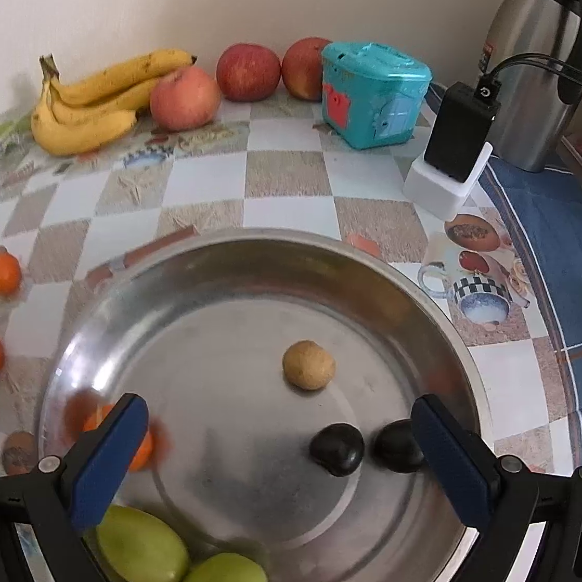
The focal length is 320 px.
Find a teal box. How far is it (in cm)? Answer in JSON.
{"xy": [375, 88], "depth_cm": 19.7}
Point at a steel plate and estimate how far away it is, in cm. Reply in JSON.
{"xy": [196, 330], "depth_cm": 18.3}
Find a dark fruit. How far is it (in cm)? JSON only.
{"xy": [337, 447], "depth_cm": 13.4}
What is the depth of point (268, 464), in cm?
15.1
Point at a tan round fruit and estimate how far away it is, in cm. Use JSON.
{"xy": [309, 367], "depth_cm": 15.2}
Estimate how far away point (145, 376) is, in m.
0.172
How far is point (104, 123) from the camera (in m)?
0.261
